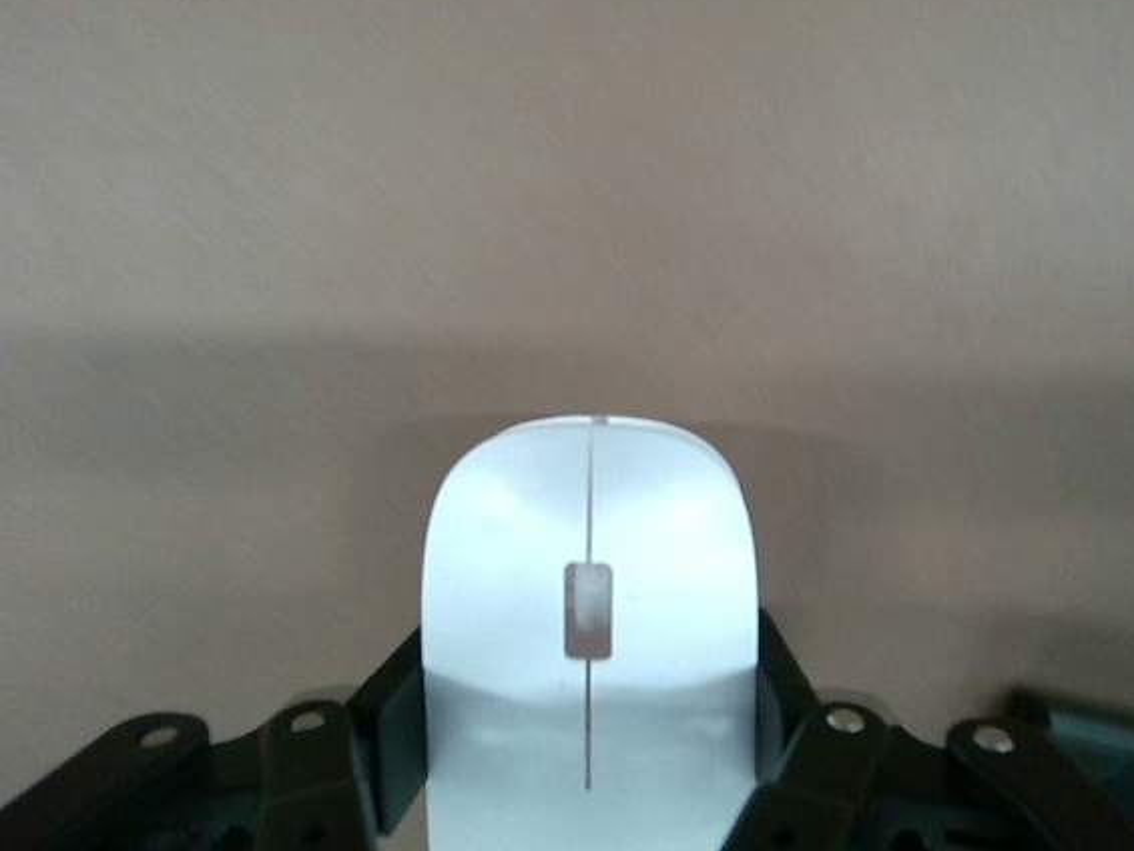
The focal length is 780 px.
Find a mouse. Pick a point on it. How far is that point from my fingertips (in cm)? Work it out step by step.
Where the fingertips would meet: at (599, 674), depth ≈ 16.4 cm
Mouse: at (591, 627), depth ≈ 12.4 cm
Ahead = object depth - fingertip depth = 12.4 - 16.4 = -4.0 cm
Right of the fingertips ≈ 0.1 cm
Down from the fingertips ≈ -2.3 cm
Total distance = √(ahead² + right² + down²) = √((-4.0)² + 0.1² + (-2.3)²) = 4.6 cm
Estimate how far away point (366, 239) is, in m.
0.17
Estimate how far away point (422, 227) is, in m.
0.17
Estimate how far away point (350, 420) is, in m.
0.17
